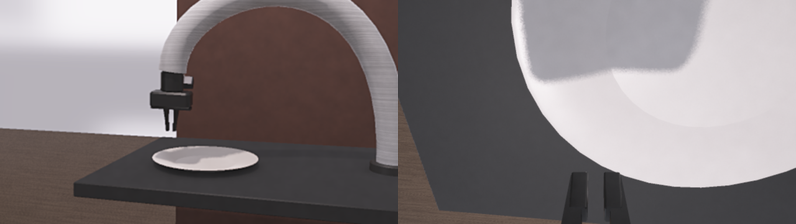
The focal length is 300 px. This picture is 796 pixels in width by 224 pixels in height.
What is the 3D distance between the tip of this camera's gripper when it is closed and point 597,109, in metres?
0.072

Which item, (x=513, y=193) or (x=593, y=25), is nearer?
(x=593, y=25)

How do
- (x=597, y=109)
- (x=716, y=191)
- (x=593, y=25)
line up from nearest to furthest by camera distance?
(x=593, y=25) → (x=597, y=109) → (x=716, y=191)

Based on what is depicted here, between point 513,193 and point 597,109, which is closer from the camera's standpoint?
point 597,109

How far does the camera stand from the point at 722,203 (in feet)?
0.910

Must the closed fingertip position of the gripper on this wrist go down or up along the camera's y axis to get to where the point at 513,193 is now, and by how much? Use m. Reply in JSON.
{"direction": "down", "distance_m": 0.045}

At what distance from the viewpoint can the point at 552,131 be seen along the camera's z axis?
23.0cm

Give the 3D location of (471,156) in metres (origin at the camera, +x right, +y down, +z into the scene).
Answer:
(-0.105, 0.037, 0.249)

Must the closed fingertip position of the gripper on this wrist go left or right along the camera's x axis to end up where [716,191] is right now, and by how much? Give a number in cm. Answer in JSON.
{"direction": "right", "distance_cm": 10.8}

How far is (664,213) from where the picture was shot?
0.949ft

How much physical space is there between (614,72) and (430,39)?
119 mm

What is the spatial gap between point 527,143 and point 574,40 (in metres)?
0.103

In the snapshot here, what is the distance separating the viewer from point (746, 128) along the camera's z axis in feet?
0.706

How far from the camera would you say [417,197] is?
1.570m

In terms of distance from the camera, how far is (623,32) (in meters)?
0.177

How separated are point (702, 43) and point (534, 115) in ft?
0.416

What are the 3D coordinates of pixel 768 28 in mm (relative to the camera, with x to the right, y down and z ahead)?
(100, -49, 173)

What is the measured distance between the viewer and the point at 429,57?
194 millimetres

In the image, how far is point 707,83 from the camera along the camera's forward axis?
196mm

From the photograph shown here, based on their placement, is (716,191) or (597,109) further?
(716,191)

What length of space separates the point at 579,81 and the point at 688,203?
0.554ft

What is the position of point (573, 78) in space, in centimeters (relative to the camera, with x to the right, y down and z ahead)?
(-1.5, -2.2, 18.8)

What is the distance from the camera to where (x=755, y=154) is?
0.221 metres

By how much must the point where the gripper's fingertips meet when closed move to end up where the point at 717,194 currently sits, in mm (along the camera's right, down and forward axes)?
(110, 44, 131)

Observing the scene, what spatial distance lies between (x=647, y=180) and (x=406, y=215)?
6.207 feet

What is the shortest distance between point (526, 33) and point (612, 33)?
0.050 metres

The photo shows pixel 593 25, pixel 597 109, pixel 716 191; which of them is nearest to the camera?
pixel 593 25
